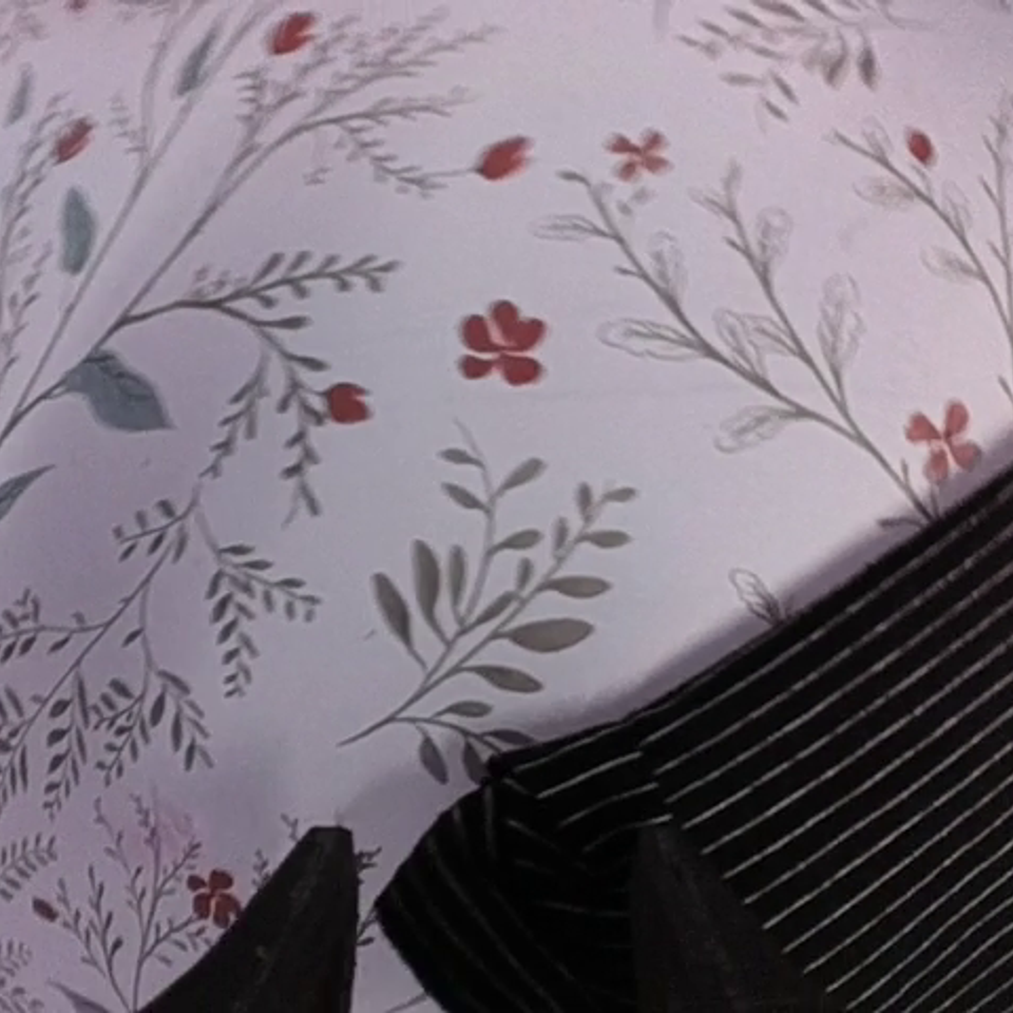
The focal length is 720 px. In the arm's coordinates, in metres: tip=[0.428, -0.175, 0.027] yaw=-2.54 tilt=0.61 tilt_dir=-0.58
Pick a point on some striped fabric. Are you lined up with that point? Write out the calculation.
Striped fabric: at (925, 775)
Going straight down, the gripper lands at: (497, 859)
Error right in the image ≈ 0.065 m
Error up in the image ≈ 0.009 m
Image right, in the arm's axes = (cos(yaw), sin(yaw)) = (cos(-2.54), sin(-2.54)) = (-0.824, -0.566)
Image up, in the arm's axes = (-sin(yaw), cos(yaw)) = (0.566, -0.824)
Move = error right · image right + error up · image up = 0.065 · (-0.824, -0.566) + 0.009 · (0.566, -0.824) = (-0.048, -0.044) m
Goal = tip + move = (0.428, -0.175) + (-0.048, -0.044) = (0.380, -0.219) m
Distance to move = √((-0.048)² + (-0.044)²) = 0.065 m
Lined up (within 0.02 m)? 0.065 ≥ 0.02, so no
